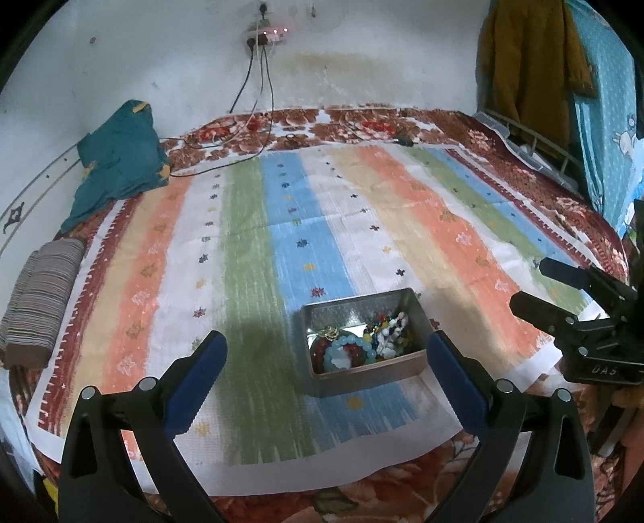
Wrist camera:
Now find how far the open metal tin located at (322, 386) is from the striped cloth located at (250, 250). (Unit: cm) Looks like 28.4 centimetres.
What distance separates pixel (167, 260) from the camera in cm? I'd estimate 40.7 centimetres.
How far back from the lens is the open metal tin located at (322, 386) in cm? It's about 22.9 centimetres away.
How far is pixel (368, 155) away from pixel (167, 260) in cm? I'd say 64.7 centimetres.
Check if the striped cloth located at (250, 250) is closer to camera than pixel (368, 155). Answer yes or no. Yes
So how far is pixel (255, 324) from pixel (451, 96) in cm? That's roughly 140.8 centimetres.
